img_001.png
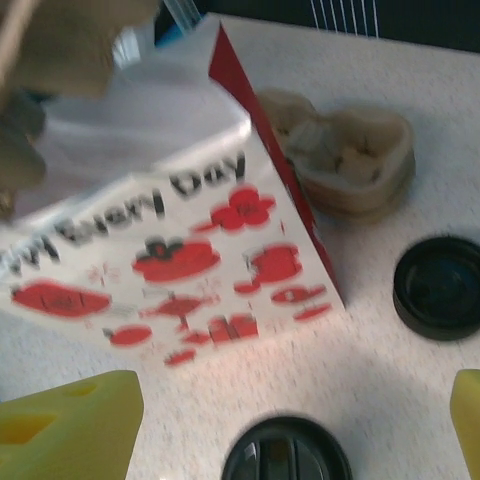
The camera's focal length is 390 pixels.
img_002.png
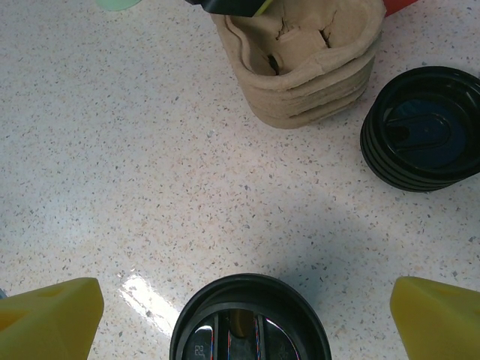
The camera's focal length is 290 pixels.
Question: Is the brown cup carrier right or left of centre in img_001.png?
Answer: right

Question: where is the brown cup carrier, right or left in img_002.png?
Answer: right

